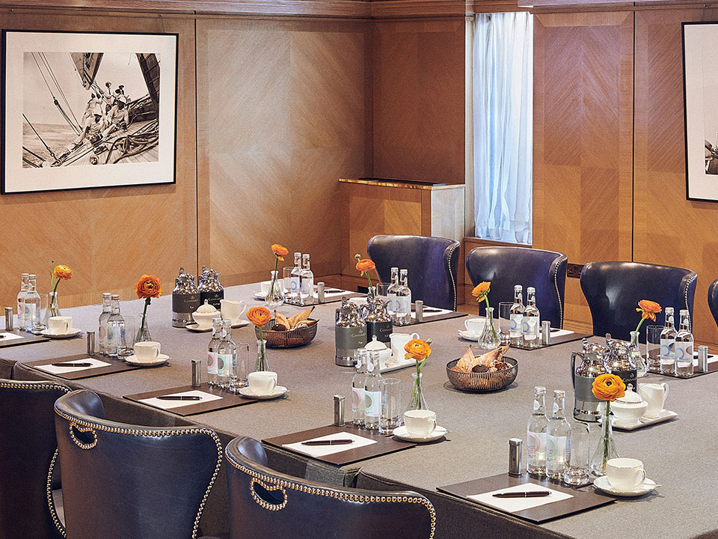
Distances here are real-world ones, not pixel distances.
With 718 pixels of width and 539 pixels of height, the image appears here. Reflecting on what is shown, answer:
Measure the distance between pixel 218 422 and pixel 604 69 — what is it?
16.5 feet

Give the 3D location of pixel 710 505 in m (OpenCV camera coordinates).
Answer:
(0.80, 0.54, 2.94)

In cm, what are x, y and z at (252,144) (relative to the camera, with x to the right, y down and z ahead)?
(-75, -89, 945)

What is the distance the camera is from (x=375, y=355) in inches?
155

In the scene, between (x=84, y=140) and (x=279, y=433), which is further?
(x=84, y=140)

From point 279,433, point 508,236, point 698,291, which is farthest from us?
point 508,236

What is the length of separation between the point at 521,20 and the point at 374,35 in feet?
4.70

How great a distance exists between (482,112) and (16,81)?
3.22 metres

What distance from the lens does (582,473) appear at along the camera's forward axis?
3094 millimetres

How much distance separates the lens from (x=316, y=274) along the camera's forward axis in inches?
396

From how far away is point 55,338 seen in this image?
5112mm

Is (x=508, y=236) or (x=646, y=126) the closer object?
(x=646, y=126)

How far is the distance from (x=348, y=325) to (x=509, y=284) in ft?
5.78

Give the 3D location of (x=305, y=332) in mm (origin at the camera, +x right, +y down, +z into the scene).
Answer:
(-196, 233, 4887)

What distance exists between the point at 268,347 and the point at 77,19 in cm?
429

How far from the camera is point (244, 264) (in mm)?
9573

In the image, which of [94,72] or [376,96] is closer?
[94,72]

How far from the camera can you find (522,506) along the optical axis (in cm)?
291

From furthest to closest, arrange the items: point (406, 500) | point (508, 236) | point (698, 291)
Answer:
point (508, 236) → point (698, 291) → point (406, 500)

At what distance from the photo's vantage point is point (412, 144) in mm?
9898

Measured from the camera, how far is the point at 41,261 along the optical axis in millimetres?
8516

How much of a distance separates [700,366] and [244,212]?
5567 mm

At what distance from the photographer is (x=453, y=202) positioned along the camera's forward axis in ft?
31.1
